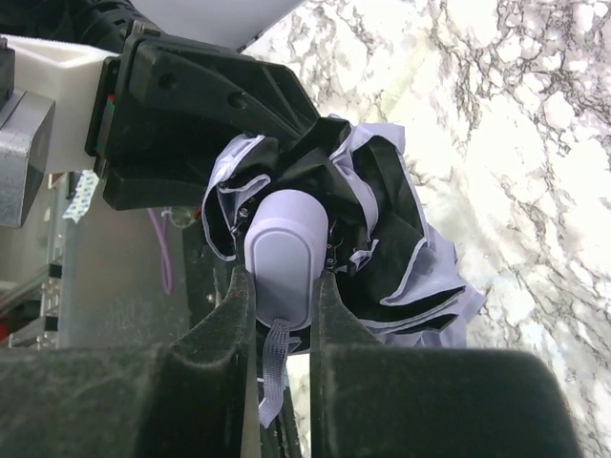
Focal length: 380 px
Prompt: What is the distance between the camera and point (571, 314), in inches? Reply in plain English.
Response: Along the camera's viewing axis, point (571, 314) is 12.3 inches out.

Prompt: Would you say point (392, 245) or point (344, 94) is farther from the camera? Reply in plain English.
Response: Between point (392, 245) and point (344, 94), the one lying at greater depth is point (344, 94).

Prompt: please estimate depth for point (498, 332)
Give it in inches. Reply in plain English.
Response: The estimated depth of point (498, 332) from the camera is 13.3 inches.

Prompt: Please tell me the depth of point (146, 86) as seen from the camera. Give it in inches. Reply in plain English.
Response: As far as I can tell, point (146, 86) is 5.9 inches from the camera.

Prompt: I need the actual distance from point (392, 245) to point (498, 332), not the on-screen one. Give it in inches. Reply in plain English.
Response: As the crow flies, point (392, 245) to point (498, 332) is 9.6 inches.

